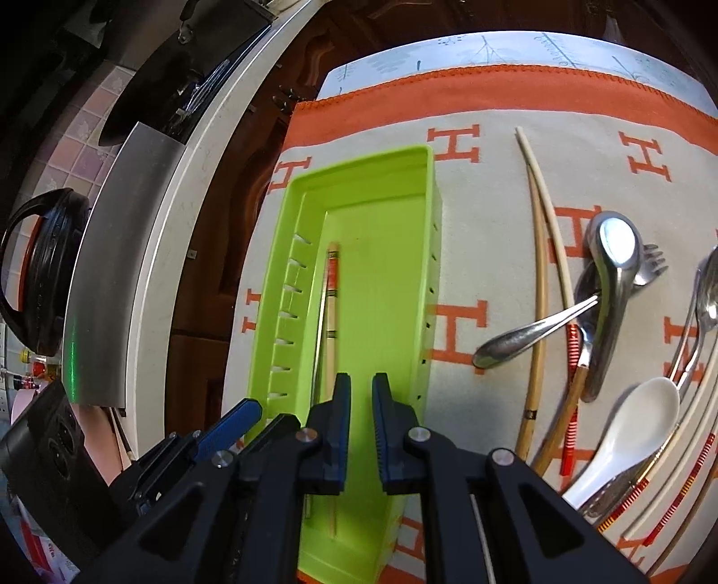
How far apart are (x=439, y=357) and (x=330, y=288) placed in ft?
0.316

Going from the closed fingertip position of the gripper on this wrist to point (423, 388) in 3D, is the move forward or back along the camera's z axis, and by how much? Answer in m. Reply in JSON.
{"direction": "forward", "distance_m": 0.021}

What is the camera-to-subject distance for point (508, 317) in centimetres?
14.6

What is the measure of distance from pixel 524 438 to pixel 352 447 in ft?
0.379

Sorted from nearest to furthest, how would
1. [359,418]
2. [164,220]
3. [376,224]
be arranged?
[359,418] → [376,224] → [164,220]

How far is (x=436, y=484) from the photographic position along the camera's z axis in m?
0.059

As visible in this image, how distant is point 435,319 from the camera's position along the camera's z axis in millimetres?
164

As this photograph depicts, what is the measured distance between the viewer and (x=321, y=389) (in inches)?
7.86

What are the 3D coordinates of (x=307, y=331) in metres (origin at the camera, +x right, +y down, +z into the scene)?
(-0.042, 0.018, 0.214)

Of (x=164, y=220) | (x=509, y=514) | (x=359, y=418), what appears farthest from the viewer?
(x=164, y=220)

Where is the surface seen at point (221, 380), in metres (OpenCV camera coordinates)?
(-0.184, 0.094, 0.324)

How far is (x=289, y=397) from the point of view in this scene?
203mm

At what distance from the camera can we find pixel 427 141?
0.195 metres

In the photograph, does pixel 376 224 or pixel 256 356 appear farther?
pixel 376 224

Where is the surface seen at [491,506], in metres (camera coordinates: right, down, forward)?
(0.036, 0.055, 0.055)

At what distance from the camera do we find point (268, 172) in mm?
364

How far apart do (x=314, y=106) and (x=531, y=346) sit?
13.53 inches

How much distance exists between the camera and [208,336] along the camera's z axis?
0.307 meters

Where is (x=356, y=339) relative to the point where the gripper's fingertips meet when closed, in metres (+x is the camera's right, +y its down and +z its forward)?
(-0.004, -0.015, 0.064)

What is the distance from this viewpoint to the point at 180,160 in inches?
10.64

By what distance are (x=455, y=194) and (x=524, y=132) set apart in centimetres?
8.6

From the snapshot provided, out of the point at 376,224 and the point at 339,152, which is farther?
the point at 339,152

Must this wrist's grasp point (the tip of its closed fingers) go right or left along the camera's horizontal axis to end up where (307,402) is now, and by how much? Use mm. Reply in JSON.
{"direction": "left", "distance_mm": 42}

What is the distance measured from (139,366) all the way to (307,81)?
55.6 cm

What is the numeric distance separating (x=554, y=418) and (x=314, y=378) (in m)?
0.168

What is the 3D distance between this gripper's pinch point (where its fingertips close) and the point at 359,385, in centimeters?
5.8
